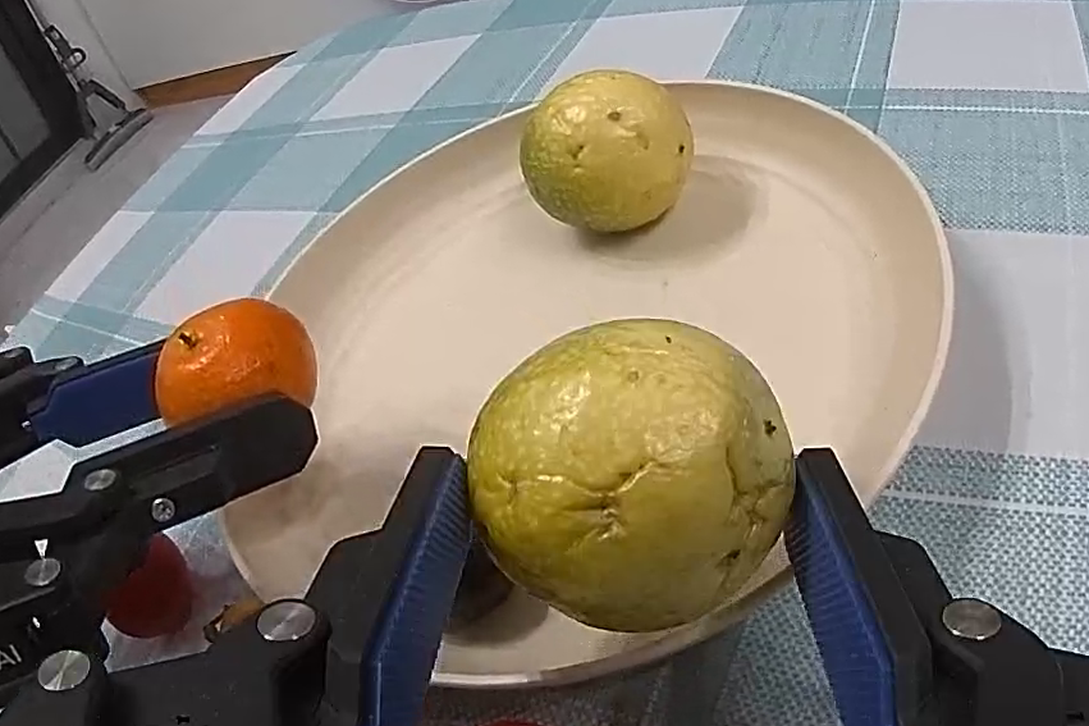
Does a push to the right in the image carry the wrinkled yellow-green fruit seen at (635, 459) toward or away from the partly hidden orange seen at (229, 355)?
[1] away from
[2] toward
1
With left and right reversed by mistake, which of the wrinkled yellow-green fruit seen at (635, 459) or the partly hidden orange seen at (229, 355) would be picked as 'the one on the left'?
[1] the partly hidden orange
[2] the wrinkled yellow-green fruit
2
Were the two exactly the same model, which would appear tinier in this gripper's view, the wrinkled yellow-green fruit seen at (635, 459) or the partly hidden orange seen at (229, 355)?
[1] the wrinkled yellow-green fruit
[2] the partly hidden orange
2
